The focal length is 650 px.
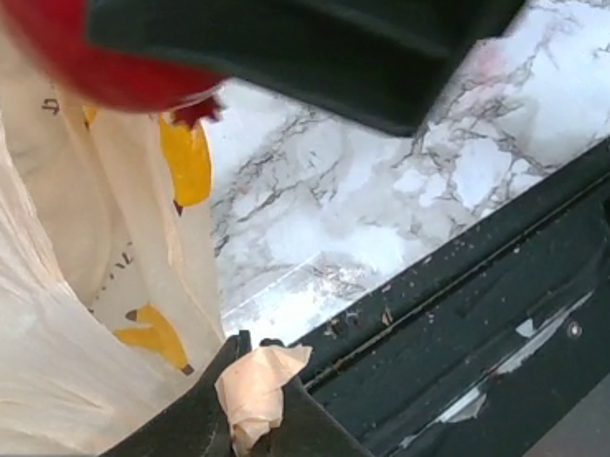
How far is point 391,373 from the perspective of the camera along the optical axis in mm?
398

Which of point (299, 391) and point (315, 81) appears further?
point (315, 81)

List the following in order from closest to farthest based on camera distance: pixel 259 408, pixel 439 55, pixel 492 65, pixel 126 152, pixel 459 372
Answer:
pixel 259 408
pixel 439 55
pixel 126 152
pixel 459 372
pixel 492 65

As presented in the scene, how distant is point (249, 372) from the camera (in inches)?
4.64

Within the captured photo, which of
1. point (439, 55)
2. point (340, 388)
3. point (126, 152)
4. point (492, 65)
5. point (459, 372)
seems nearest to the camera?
point (439, 55)

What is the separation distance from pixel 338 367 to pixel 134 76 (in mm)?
261

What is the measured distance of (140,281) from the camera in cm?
30.2

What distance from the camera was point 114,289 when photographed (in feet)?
0.99

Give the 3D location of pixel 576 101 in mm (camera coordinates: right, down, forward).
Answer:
(206, -96, 503)

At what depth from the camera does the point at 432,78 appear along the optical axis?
0.499 feet

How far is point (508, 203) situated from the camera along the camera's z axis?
1.507 feet

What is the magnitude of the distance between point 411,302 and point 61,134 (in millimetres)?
231

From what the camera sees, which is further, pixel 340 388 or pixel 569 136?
pixel 569 136

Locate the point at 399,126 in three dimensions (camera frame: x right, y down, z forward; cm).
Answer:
(2.2, -2.4, 15.5)

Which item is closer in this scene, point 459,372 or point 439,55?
point 439,55

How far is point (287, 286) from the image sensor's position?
1.221 ft

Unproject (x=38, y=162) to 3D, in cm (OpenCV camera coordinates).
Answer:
(-12.7, -3.1, 30.4)

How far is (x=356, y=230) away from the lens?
39.9 cm

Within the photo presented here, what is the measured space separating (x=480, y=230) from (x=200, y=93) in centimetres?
31.4

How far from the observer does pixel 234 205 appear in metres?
0.36

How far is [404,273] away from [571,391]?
0.535ft

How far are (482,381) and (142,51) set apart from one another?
35.2 centimetres

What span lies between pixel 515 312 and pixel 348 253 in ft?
0.45
